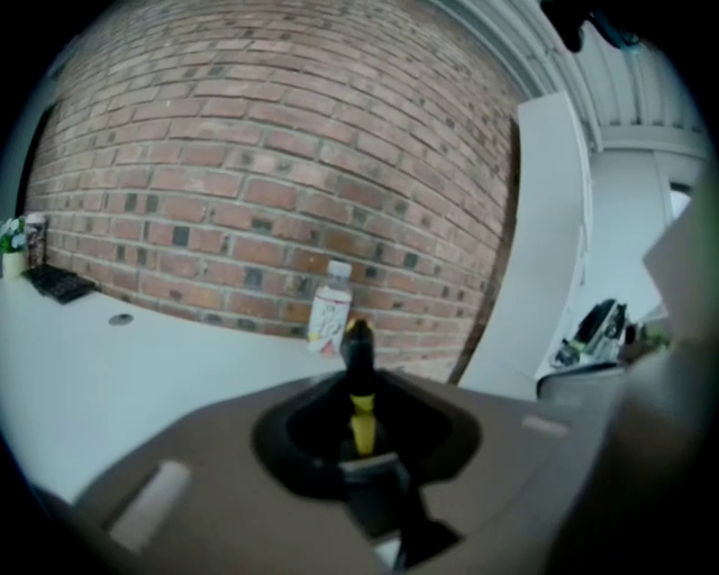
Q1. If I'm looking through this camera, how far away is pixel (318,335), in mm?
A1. ~284 millimeters

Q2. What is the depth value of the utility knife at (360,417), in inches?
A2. ~3.8 inches

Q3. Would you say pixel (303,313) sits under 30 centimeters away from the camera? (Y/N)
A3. N

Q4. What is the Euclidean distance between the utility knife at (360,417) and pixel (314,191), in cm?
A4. ~36.5 centimeters

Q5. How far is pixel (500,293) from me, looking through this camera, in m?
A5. ~0.517 meters

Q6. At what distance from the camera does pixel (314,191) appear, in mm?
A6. ~309 millimeters

